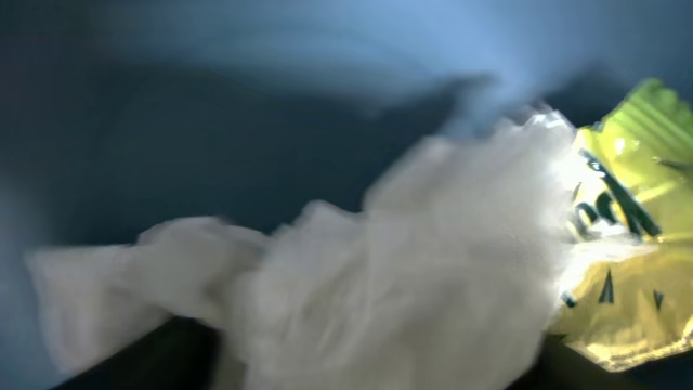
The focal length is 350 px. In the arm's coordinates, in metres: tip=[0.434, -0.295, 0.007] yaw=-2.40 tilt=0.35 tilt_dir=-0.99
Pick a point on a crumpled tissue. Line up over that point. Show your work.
Crumpled tissue: at (412, 272)
Going straight down, the gripper lands at: (345, 319)
Error right in the picture ≈ 0.013 m
Error up in the picture ≈ 0.020 m
Picture right, in the arm's axes = (cos(yaw), sin(yaw)) = (cos(-2.40), sin(-2.40)) = (-0.737, -0.675)
Picture up, in the arm's axes = (-sin(yaw), cos(yaw)) = (0.675, -0.737)
Move = error right * picture right + error up * picture up = 0.013 * (-0.737, -0.675) + 0.020 * (0.675, -0.737) = (0.004, -0.024) m
Goal = tip + move = (0.434, -0.295) + (0.004, -0.024) = (0.438, -0.319) m
Distance to move = sqrt(0.004^2 + (-0.024)^2) = 0.024 m
Lined up before the move (within 0.02 m)? 0.024 >= 0.02, so no
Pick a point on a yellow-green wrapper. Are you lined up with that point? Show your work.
Yellow-green wrapper: at (628, 249)
Going straight down, the gripper lands at: (345, 319)
Error right in the picture ≈ 0.082 m
Error up in the picture ≈ 0.018 m
Picture right, in the arm's axes = (cos(yaw), sin(yaw)) = (cos(-2.40), sin(-2.40)) = (-0.737, -0.675)
Picture up, in the arm's axes = (-sin(yaw), cos(yaw)) = (0.675, -0.737)
Move = error right * picture right + error up * picture up = 0.082 * (-0.737, -0.675) + 0.018 * (0.675, -0.737) = (-0.048, -0.069) m
Goal = tip + move = (0.434, -0.295) + (-0.048, -0.069) = (0.386, -0.364) m
Distance to move = sqrt((-0.048)^2 + (-0.069)^2) = 0.084 m
Lined up (within 0.02 m)? 0.084 >= 0.02, so no
